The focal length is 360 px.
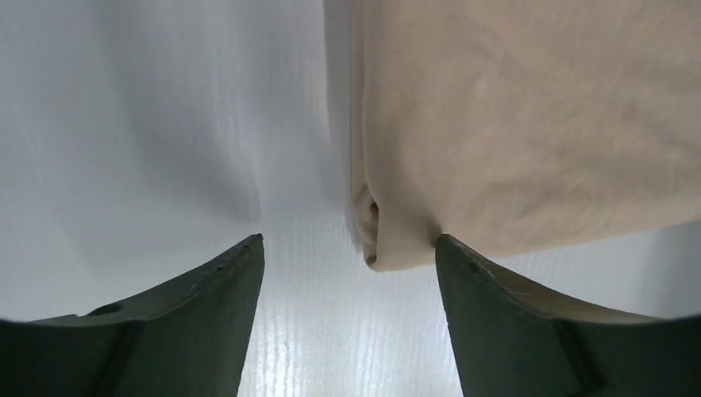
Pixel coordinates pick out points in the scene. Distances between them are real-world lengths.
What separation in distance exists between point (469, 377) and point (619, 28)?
17.5 cm

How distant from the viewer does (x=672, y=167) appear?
210mm

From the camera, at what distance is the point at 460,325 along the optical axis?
0.116m

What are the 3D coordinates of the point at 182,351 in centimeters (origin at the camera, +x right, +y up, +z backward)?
(-3.8, -3.4, -7.8)

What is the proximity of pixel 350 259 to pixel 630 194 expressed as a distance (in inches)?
6.67

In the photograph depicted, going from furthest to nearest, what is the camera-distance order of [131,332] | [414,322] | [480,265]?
1. [414,322]
2. [480,265]
3. [131,332]

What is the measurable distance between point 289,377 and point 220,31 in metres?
0.174

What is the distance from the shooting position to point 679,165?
0.682 feet

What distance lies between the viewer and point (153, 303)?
3.09 inches

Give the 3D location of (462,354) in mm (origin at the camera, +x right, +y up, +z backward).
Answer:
(35, -50, -114)

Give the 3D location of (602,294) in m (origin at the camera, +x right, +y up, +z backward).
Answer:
(0.174, -0.067, -0.246)

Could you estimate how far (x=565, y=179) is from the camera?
0.187 metres

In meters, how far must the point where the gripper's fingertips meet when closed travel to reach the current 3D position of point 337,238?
0.024

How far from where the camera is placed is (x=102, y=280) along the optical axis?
0.489 feet

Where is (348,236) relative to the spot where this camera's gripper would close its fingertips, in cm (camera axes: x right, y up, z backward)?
(-0.1, 0.1, -2.4)

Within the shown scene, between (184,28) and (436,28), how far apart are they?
0.312 feet

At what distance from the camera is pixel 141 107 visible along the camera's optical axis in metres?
0.129

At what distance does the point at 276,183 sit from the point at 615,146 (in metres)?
0.181

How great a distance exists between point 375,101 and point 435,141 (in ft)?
0.108

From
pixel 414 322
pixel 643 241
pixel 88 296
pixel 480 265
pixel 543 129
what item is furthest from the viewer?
pixel 643 241

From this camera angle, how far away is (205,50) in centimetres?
12.8

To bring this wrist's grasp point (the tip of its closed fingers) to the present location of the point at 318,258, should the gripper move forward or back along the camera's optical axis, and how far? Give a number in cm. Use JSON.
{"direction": "forward", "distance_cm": 2.4}

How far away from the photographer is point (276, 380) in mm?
194

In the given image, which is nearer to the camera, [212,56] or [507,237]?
[212,56]

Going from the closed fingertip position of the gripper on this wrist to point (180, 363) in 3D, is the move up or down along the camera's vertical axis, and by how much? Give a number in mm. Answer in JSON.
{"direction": "down", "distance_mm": 17}

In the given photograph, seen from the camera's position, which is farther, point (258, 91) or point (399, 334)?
point (399, 334)
